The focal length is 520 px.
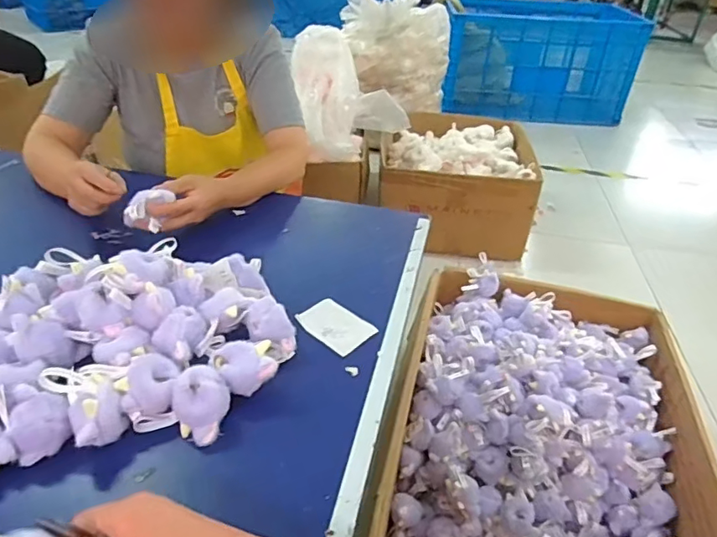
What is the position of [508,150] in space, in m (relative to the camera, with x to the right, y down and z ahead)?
(0.531, -0.416, 1.840)

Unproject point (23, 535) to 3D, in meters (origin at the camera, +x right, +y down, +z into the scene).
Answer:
(-0.225, 0.179, 0.349)

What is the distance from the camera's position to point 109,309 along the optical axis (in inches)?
21.23

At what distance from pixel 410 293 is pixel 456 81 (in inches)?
89.97

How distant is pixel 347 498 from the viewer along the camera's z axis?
1.428 ft

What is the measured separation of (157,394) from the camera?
0.477m

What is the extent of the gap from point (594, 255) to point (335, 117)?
3.183 ft

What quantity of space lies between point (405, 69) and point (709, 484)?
5.764 feet

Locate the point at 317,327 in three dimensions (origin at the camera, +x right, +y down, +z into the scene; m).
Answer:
(-0.047, 0.069, 0.607)

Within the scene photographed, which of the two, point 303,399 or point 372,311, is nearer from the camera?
point 303,399

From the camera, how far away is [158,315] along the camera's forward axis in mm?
544

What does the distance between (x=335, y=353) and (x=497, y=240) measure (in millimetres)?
1199

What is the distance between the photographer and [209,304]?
0.576 m

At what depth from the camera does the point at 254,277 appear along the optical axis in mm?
624

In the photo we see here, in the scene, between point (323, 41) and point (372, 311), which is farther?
point (323, 41)

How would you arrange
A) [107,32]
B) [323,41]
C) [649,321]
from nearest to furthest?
[107,32]
[649,321]
[323,41]

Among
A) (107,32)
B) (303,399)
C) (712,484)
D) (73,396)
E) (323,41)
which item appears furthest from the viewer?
(323,41)

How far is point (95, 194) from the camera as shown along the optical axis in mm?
685

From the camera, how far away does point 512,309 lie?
108.9cm

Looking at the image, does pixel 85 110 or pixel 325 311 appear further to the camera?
pixel 85 110

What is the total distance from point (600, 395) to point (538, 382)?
0.102 metres

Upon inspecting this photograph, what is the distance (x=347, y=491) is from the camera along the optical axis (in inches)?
17.34

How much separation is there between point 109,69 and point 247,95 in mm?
236
